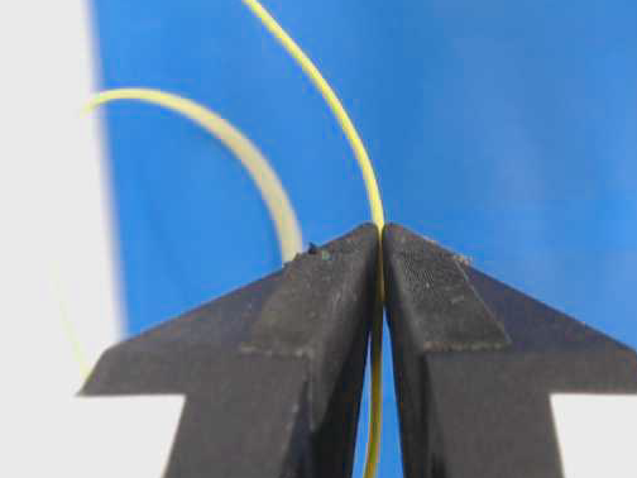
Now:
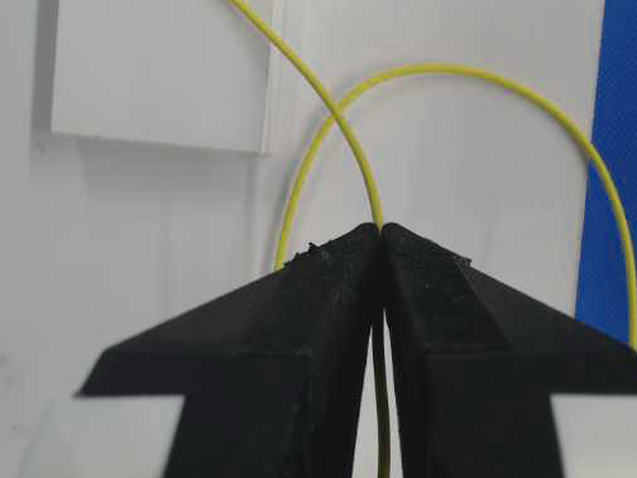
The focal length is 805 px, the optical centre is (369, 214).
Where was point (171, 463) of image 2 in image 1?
on the gripper
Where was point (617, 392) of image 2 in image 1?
on the gripper
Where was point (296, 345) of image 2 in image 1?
on the gripper
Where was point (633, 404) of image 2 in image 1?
on the gripper
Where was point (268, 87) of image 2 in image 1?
out of view
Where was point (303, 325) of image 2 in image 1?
on the gripper
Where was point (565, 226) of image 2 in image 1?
[101, 247]
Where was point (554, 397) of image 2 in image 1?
on the gripper
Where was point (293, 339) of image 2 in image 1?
on the gripper
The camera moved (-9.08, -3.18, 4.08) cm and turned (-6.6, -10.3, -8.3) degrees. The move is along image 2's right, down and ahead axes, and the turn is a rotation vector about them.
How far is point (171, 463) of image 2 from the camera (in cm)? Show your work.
Same point in image 1: it moves with the camera, so can't triangulate
Depth ~ 6.2 cm
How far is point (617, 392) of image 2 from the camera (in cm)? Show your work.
Same point in image 1: it moves with the camera, so can't triangulate
Depth ~ 7.0 cm
